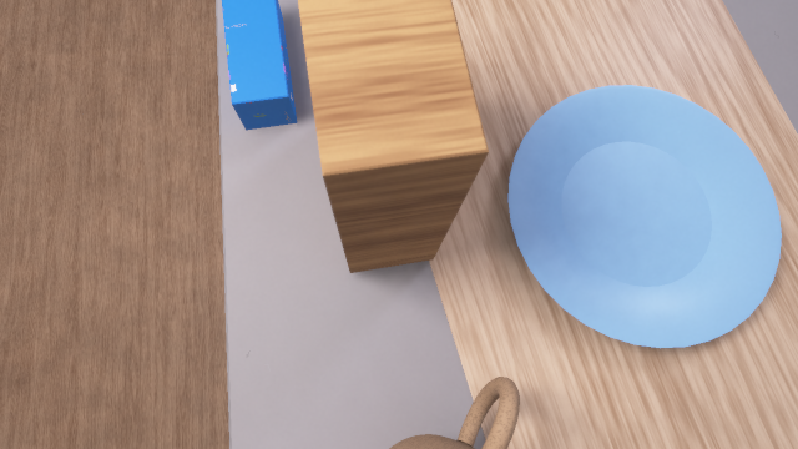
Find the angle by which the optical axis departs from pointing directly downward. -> About 17°
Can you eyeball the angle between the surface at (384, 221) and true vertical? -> About 0°
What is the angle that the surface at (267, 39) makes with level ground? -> About 0°
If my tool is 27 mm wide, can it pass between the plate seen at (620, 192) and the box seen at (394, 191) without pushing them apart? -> Yes
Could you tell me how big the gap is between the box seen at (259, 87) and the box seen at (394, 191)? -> About 23 mm
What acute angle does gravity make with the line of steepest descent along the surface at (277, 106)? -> About 0°
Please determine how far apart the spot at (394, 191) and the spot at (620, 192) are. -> About 235 mm
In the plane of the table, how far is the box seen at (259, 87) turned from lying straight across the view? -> About 80°
